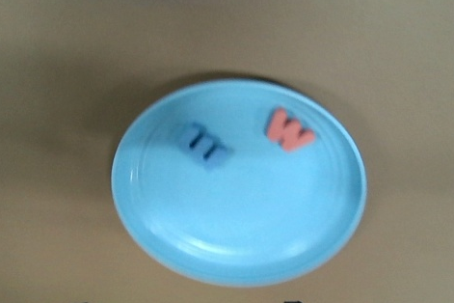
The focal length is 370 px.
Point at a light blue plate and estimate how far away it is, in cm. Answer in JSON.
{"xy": [255, 219], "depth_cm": 32.7}
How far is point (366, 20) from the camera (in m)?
0.23
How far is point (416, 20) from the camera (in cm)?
23.0
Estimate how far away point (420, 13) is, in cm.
22.7
